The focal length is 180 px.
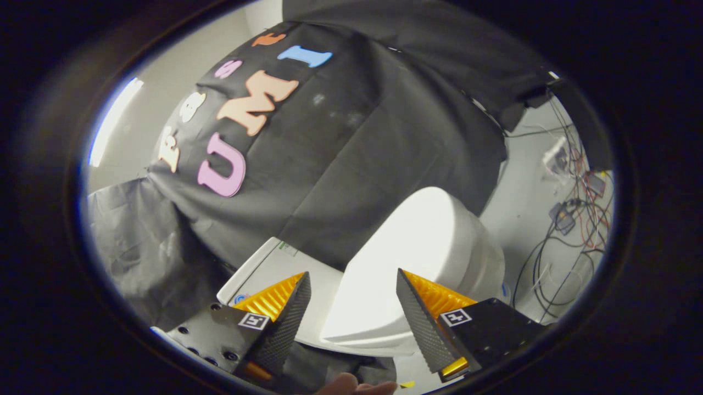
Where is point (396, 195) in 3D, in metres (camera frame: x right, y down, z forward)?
(0.169, -0.044, 0.724)

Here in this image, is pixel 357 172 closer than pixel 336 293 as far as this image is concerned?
No

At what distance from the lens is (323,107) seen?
2.200 ft

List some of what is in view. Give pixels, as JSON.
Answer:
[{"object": "white floor", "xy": [528, 197]}, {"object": "white toilet", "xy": [472, 252]}]

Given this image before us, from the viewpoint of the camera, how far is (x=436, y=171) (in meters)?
0.70

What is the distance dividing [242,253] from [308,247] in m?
0.35

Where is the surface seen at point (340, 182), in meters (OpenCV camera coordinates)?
(-0.060, -0.102, 0.725)

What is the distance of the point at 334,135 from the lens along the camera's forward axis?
0.70 m

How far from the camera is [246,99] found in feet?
2.01

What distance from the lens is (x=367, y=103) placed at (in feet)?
2.25

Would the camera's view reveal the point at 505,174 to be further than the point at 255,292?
Yes

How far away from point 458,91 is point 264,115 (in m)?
0.99

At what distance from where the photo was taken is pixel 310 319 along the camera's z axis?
0.37 m

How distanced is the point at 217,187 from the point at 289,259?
586 millimetres

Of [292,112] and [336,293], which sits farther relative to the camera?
[292,112]

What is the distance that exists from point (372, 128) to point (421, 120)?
0.23 m

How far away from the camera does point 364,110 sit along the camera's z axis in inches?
27.24

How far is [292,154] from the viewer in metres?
0.70
